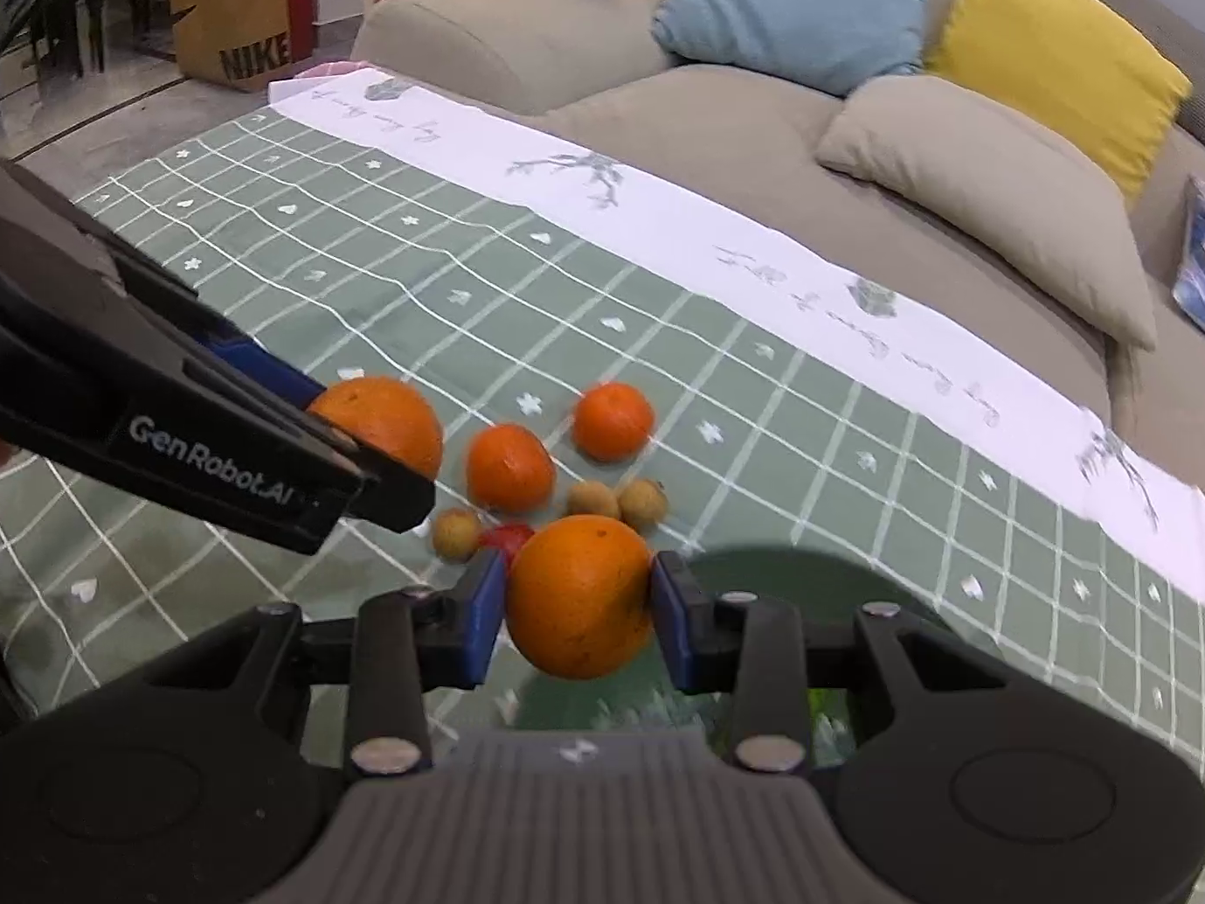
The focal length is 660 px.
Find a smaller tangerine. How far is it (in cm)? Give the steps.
Position in the image: (616, 419)
Edges: (573, 422), (654, 422)
Span in pixels = 654 − 573 = 81 px
Physical span ≈ 4.2 cm
Depth = focal length × physical span / span in pixels = 660 × 4.2 / 81 = 34.2 cm
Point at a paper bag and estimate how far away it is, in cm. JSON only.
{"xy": [228, 9], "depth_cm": 138.7}
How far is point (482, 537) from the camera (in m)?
0.291
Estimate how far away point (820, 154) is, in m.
0.654
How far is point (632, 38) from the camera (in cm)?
85.6
